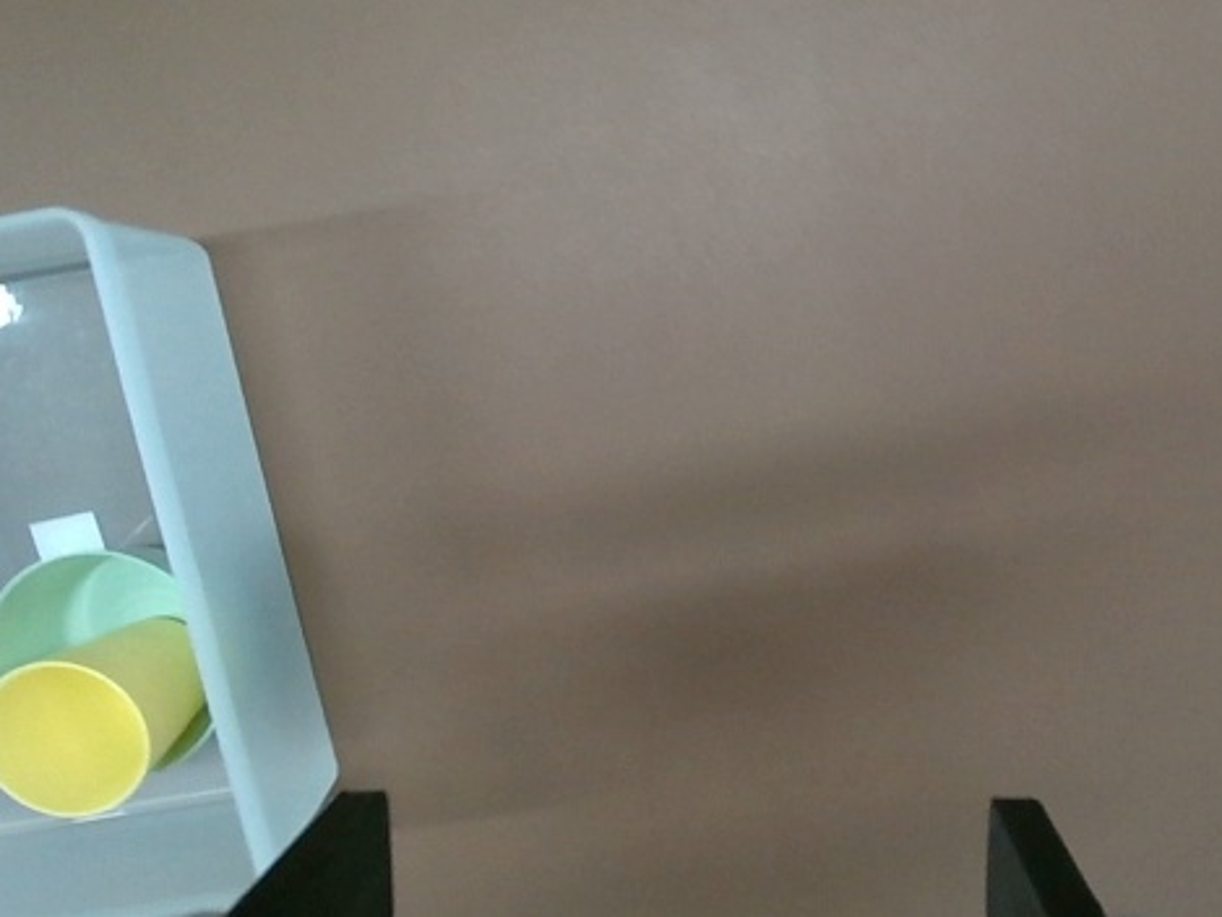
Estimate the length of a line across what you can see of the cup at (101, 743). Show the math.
Actual size ~ 7.5 cm
Edge pixels: (66, 648), (123, 800)
Size in the image = sqrt((123 - 66)**2 + (800 - 648)**2) = 162 px
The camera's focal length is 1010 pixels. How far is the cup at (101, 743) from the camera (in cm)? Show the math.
Distance = focal length * actual size / size in the image = 1010 * 7.5 / 162 = 46.8 cm
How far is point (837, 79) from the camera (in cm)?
49.7
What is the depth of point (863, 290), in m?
0.515
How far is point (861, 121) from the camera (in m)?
0.501
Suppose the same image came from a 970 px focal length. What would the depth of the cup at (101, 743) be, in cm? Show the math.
Distance = focal length * actual size / size in the image = 970 * 7.5 / 162 = 44.9 cm
